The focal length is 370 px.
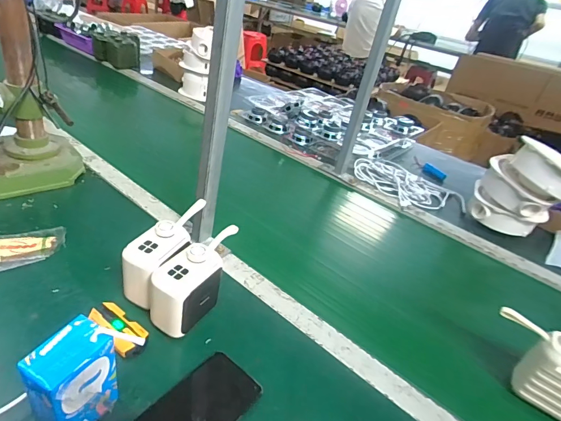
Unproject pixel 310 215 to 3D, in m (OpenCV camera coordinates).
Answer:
(0.078, 0.013, 1.011)

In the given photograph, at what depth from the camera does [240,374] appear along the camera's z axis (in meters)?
0.426

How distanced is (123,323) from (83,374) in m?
0.133

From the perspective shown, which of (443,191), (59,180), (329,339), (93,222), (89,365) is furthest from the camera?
(443,191)

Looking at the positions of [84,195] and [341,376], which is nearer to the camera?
[341,376]

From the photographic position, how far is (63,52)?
5.054 feet

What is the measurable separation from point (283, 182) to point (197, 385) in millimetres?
802

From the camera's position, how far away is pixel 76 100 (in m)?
1.458

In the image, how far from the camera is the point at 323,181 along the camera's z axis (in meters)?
1.015

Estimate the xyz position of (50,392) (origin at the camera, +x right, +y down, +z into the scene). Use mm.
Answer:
(-183, 145, 281)

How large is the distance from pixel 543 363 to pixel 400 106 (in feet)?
5.866

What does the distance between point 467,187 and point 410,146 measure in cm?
23.7

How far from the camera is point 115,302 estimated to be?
0.468 m

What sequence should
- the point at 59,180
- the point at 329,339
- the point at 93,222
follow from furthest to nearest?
1. the point at 59,180
2. the point at 93,222
3. the point at 329,339

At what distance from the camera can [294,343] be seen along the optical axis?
1.576 feet

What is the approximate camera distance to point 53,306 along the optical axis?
0.456m

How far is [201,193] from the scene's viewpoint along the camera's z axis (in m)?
0.554

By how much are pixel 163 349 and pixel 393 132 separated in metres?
0.964

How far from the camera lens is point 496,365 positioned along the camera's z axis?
0.536 m

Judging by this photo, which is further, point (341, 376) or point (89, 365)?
point (341, 376)

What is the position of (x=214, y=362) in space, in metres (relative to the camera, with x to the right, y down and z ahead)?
(-0.079, 0.181, 0.435)

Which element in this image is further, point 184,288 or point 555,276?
point 555,276

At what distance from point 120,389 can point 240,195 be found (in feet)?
2.922
